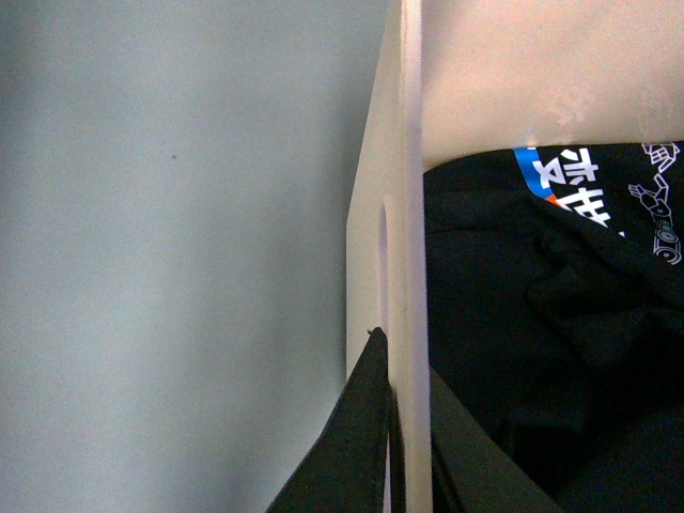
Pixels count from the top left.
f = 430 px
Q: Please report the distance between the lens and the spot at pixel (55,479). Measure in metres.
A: Around 0.255 metres.
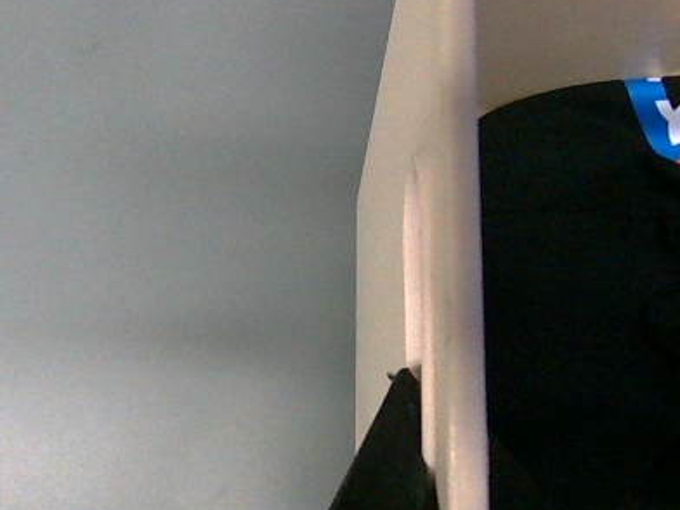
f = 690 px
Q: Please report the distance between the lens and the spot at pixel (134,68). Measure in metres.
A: Around 0.303 metres.
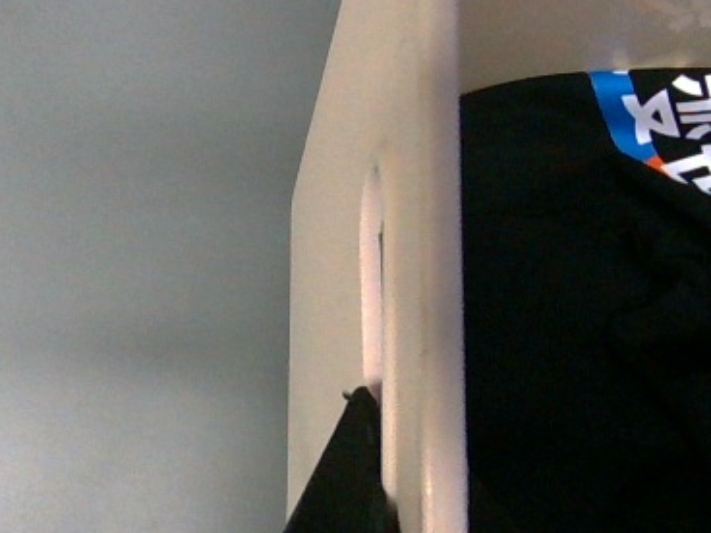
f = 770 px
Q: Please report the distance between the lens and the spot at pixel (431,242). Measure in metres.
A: Around 0.069 metres.
